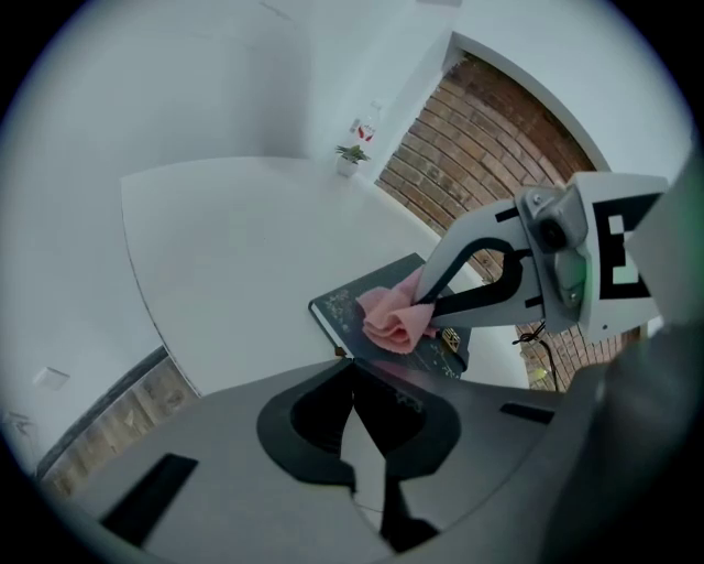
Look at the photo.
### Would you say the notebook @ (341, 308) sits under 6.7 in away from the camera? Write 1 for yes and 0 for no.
1

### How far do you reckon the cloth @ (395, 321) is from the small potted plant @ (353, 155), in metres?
0.441 m

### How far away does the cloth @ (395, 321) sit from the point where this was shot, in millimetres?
106 mm

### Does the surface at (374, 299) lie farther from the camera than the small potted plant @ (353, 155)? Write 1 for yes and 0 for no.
0

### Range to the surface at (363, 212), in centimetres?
30.1 cm

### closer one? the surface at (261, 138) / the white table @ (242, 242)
the white table @ (242, 242)

